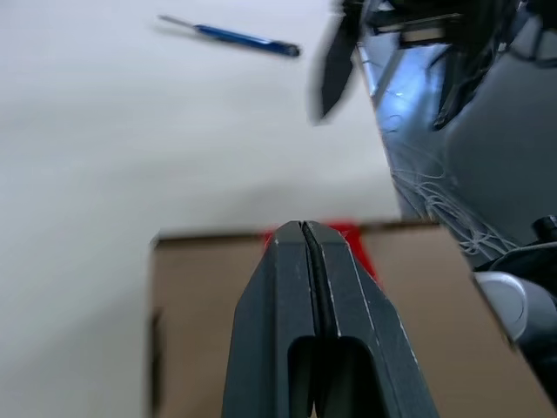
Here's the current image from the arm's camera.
Is the spot at [312, 259] farther from the camera than the spot at [423, 37]? (Y/N)
N
closer one? the spot at [505, 281] / the spot at [341, 73]
The spot at [341, 73]
Camera-to-spot at [313, 282] range (cm)?
Approximately 6.7 cm
Measure the straight-line distance from the spot at [499, 37] to the spot at [505, 281]. I need it in cm.
Approximately 28.9 cm
How far away from the viewer does the spot at [499, 37] sit (cm)?
Approximately 17.7 cm
How far from the camera would you say the spot at [343, 50] is (cm)?
Approximately 20.2 cm
Distance from the spot at [343, 50] to the spot at [341, 73] (cm)?
Approximately 1.3 cm
